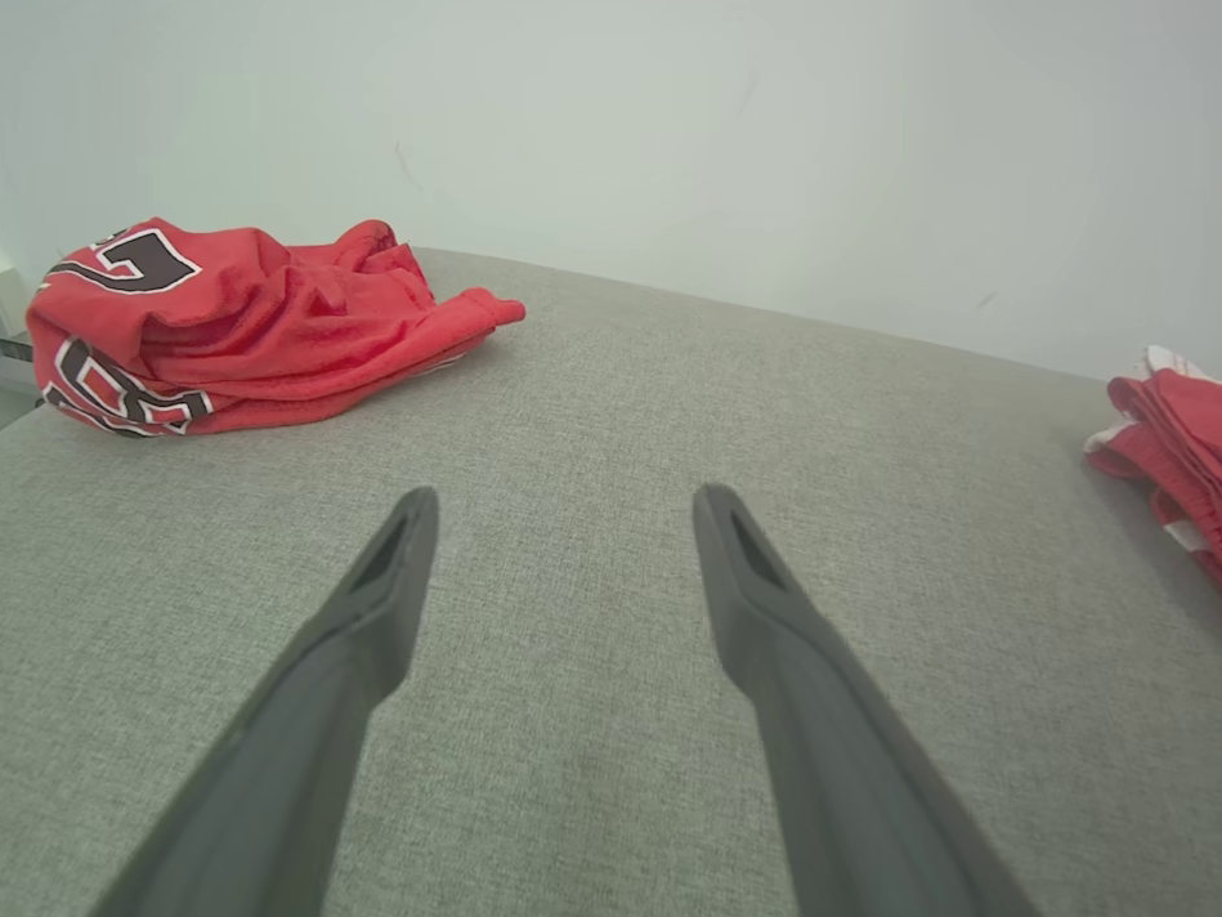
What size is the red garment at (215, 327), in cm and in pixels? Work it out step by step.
True size ≈ 18.5 cm
Opposite edges: (27, 327), (496, 327)
Size in the image = 496 - 27 = 469 px
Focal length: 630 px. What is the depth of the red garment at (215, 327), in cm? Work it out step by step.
Distance from the camera = focal length · true size / size in the image = 630 · 18.5 / 469 = 24.9 cm
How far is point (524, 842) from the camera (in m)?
0.165
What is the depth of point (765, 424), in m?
0.302
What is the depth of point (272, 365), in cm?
25.7
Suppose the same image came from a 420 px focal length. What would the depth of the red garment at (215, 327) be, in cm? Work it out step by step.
Distance from the camera = focal length · true size / size in the image = 420 · 18.5 / 469 = 16.6 cm
